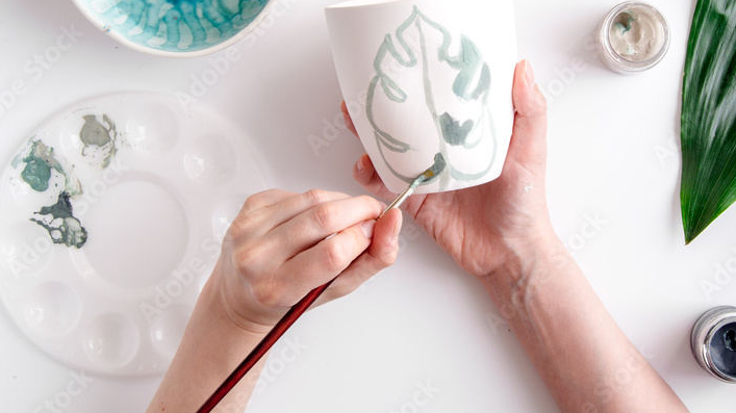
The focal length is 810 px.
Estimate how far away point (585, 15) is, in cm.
51.5
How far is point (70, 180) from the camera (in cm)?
49.8
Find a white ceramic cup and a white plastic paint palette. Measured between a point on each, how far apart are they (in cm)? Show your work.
White ceramic cup: pixel (430, 81), depth: about 38.3 cm
White plastic paint palette: pixel (117, 228), depth: about 50.0 cm
Difference in the image plane: about 21.6 cm
Depth difference = 50.0 - 38.3 = 11.7 cm
Straight-line distance = sqrt(difference in the image plane^2 + depth difference^2) = sqrt(21.6^2 + 11.7^2) = 24.6 cm
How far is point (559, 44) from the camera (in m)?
0.516
